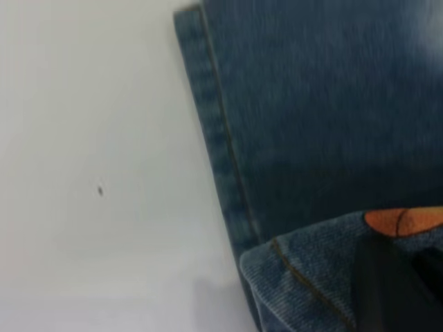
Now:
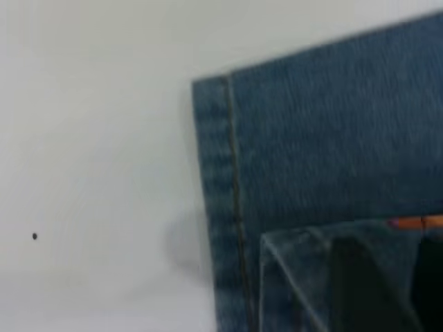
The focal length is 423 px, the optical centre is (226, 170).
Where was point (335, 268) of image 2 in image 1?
on the gripper
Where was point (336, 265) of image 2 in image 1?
on the gripper
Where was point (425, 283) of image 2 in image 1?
on the gripper
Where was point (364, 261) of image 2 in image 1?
on the gripper
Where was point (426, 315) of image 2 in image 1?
on the gripper
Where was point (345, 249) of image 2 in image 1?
on the gripper
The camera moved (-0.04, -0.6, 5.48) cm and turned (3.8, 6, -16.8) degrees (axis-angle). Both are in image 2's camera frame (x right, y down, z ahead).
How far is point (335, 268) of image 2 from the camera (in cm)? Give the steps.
Same point in image 1: it moves with the camera, so can't triangulate
Depth ≈ 11.8 cm
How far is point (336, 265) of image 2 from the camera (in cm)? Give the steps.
Same point in image 1: it moves with the camera, so can't triangulate
Depth ≈ 11.7 cm
